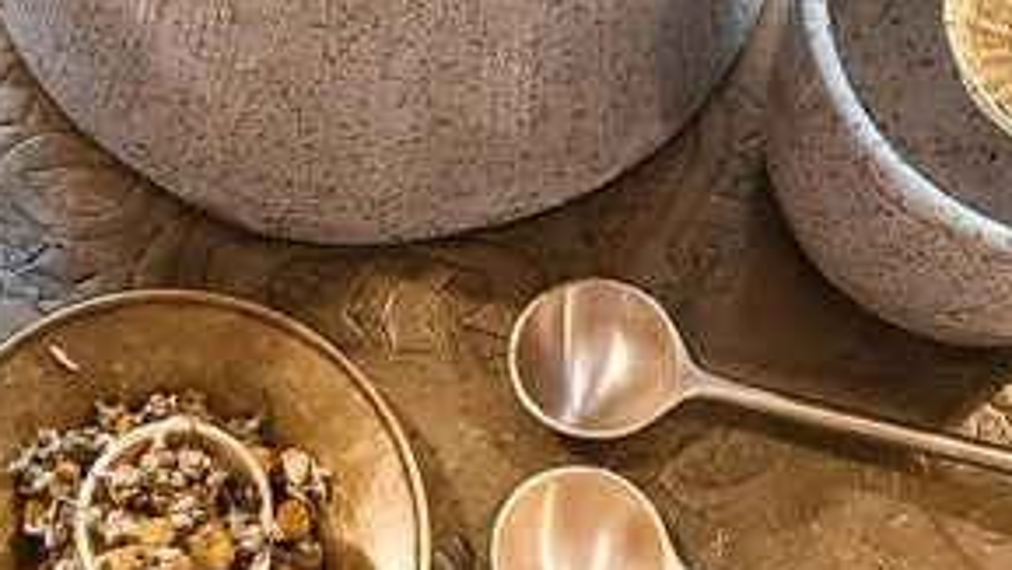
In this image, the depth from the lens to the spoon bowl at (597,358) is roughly 0.48 m.
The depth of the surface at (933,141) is 0.49 m.
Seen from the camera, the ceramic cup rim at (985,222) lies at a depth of 0.43 m.
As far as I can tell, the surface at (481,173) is 0.46 m from the camera.
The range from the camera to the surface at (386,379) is 0.48 m.
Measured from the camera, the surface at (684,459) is 0.48 m away.
